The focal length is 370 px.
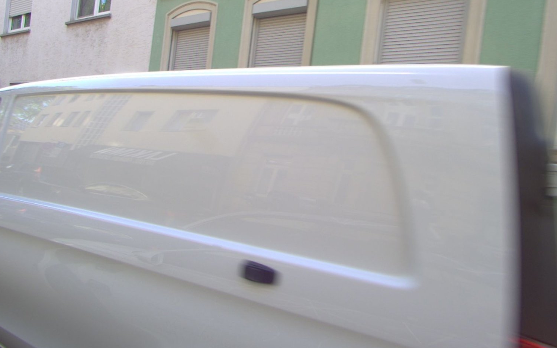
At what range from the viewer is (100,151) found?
1.62m

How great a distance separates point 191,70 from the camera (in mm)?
1454

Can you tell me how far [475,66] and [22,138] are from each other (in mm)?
2216

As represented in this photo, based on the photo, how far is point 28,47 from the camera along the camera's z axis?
987 cm

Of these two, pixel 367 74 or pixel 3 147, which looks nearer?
pixel 367 74

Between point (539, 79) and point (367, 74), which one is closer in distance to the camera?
point (539, 79)

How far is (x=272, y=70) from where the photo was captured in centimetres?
132

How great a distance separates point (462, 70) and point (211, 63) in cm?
80

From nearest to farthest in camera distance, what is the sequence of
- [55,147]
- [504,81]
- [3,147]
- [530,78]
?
1. [530,78]
2. [504,81]
3. [55,147]
4. [3,147]

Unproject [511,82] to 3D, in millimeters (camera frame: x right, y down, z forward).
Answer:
(809, -303, 1265)

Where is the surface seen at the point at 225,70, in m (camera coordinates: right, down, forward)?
(-0.18, -0.34, 1.28)

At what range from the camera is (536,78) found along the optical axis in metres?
1.04

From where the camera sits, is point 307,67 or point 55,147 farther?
point 55,147

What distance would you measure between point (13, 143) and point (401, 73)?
2.14 meters

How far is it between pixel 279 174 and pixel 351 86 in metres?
0.35

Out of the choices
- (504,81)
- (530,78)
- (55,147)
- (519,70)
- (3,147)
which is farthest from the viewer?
(3,147)

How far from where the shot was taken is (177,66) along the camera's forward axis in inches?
51.4

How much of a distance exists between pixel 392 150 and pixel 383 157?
0.15 ft

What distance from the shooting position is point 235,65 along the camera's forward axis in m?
1.25

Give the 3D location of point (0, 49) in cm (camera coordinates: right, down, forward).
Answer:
(-807, -346, 1083)

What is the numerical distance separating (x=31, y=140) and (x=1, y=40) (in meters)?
11.6

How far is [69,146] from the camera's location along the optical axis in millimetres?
1799

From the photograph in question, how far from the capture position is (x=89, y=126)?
69.1 inches
